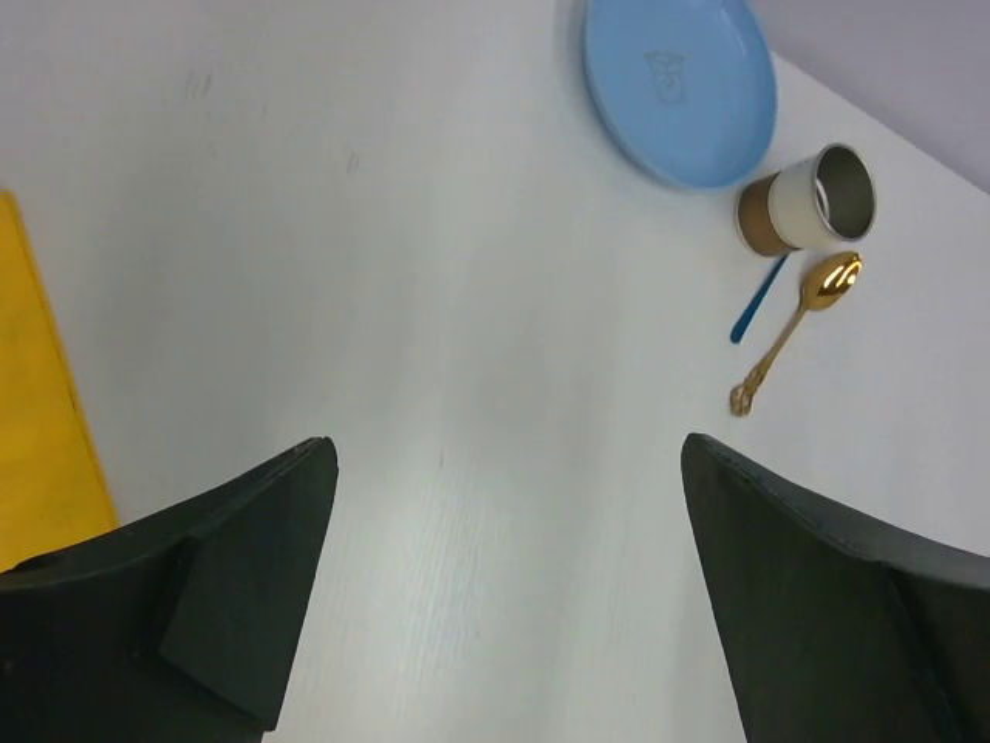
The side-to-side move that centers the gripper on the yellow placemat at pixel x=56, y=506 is 22 centimetres left.
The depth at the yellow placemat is 30 centimetres.
